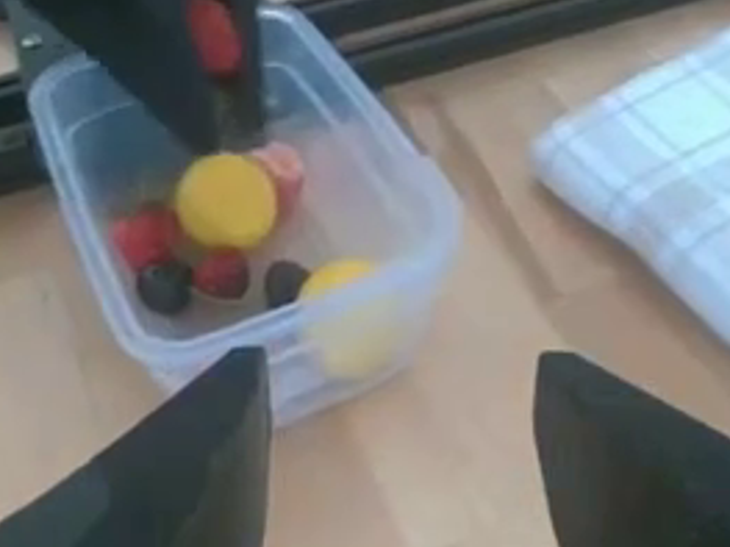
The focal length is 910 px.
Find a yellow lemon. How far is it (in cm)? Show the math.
Pixel: (223, 187)
Endpoints: (176, 201), (276, 201)
Apparent size = 276 - 176 = 100 px
Real size ≈ 4.3 cm
Depth = focal length · real size / apparent size = 910 · 4.3 / 100 = 39.1 cm
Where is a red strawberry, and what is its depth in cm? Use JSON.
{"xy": [148, 231], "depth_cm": 39.2}
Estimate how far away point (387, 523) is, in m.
0.323
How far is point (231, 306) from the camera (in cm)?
38.8
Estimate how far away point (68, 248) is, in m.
0.424
